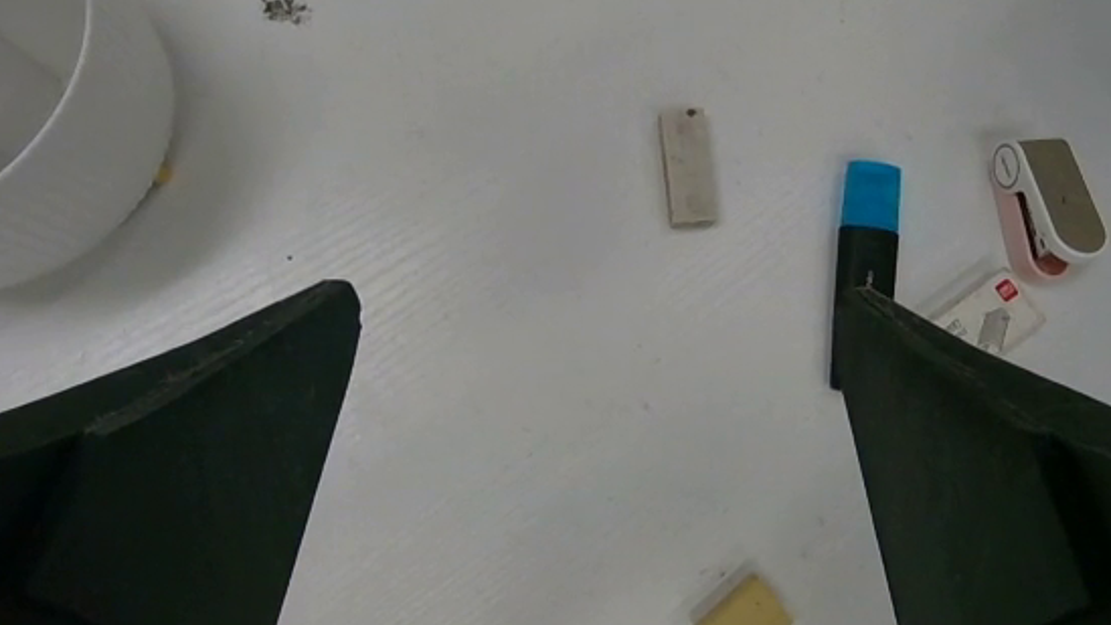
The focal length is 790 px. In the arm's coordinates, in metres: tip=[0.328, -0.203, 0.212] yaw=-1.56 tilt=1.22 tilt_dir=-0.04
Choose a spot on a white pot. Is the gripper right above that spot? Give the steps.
White pot: at (77, 92)
Spot straight below the gripper: (546, 400)
Error right in the image ≈ -0.158 m
Error up in the image ≈ 0.085 m
Image right, in the arm's axes = (cos(yaw), sin(yaw)) = (cos(-1.56), sin(-1.56)) = (0.011, -1.000)
Image up, in the arm's axes = (-sin(yaw), cos(yaw)) = (1.000, 0.011)
Move = error right · image right + error up · image up = -0.158 · (0.011, -1.000) + 0.085 · (1.000, 0.011) = (0.083, 0.159) m
Target = tip + move = (0.328, -0.203) + (0.083, 0.159) = (0.411, -0.044) m
Distance to move = √(0.083² + 0.159²) = 0.179 m
Lined up (within 0.02 m)? 0.179 ≥ 0.02, so no
